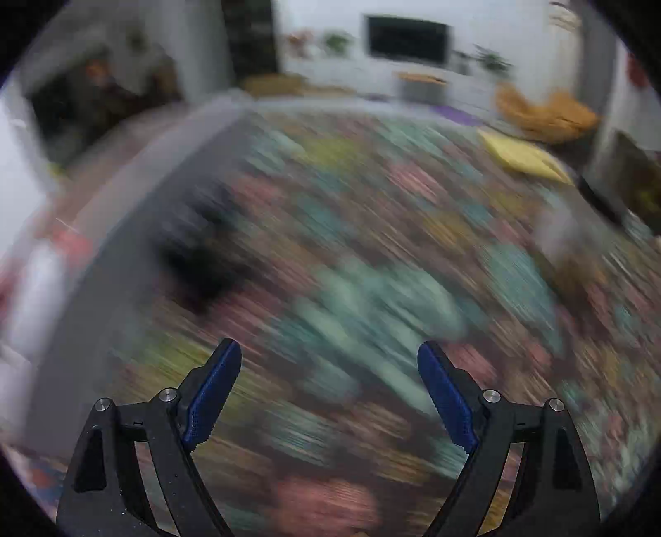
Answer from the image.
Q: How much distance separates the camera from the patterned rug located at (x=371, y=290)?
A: 20.7 centimetres.
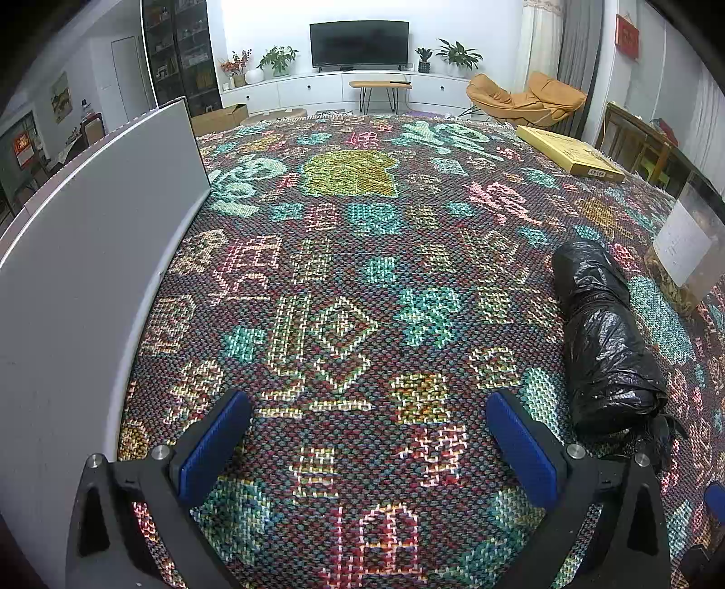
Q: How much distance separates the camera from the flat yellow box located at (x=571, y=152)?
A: 29.8 centimetres.
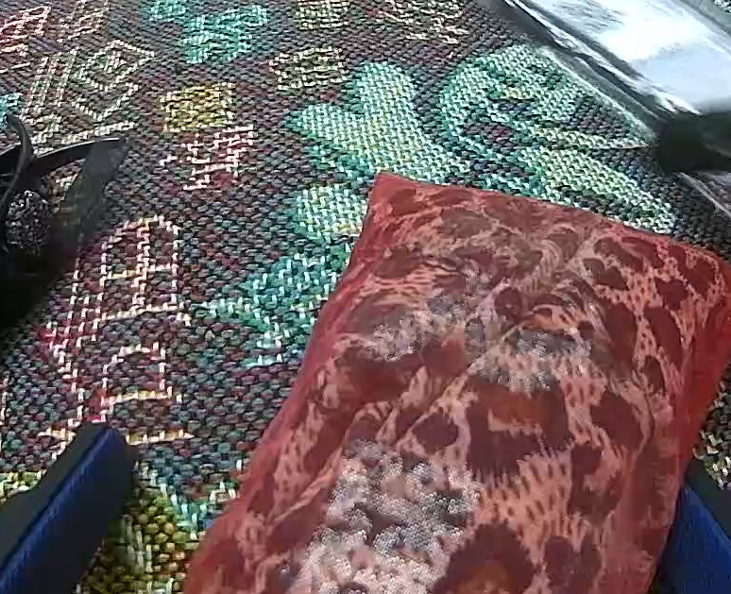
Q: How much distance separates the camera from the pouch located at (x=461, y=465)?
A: 6.8 centimetres.
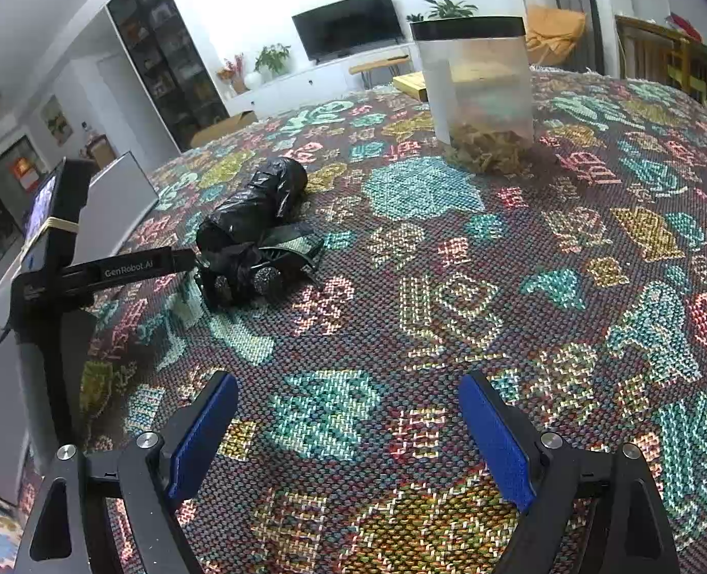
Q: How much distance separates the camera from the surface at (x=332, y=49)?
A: 222.2 centimetres.
